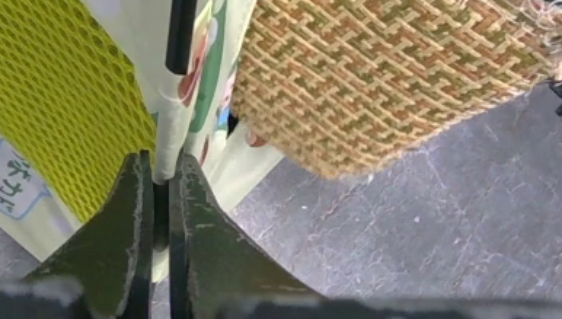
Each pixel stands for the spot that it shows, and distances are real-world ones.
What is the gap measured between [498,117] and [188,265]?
0.309m

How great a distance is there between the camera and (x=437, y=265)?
0.345 m

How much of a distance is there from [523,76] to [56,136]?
13.4 cm

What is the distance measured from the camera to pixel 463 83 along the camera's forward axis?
0.184 m

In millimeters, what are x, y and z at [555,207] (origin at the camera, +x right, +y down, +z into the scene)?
(147, 25, 377)

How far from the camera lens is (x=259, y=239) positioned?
11.96 inches

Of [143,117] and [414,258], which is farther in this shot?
[414,258]

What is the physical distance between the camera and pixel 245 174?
29.2 centimetres

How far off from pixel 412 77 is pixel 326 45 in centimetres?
2.6

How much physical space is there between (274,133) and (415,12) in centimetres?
7.9

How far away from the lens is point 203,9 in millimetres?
119

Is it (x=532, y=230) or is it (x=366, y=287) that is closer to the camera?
(x=366, y=287)

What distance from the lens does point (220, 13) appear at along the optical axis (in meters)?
0.131

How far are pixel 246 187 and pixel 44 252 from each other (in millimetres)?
96

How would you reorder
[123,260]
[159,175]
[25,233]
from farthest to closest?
[25,233] > [159,175] > [123,260]

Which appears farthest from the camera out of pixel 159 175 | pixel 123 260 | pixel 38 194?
pixel 38 194

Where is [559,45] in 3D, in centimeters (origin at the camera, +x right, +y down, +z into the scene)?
(6.7, -2.8, 16.4)

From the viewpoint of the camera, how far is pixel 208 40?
129 millimetres

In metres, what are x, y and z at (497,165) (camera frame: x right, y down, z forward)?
(0.113, 0.002, 0.362)

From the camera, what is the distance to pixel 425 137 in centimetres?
21.0

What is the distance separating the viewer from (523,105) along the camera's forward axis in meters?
0.370

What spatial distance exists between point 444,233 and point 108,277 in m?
0.289

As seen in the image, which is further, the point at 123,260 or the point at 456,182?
the point at 456,182
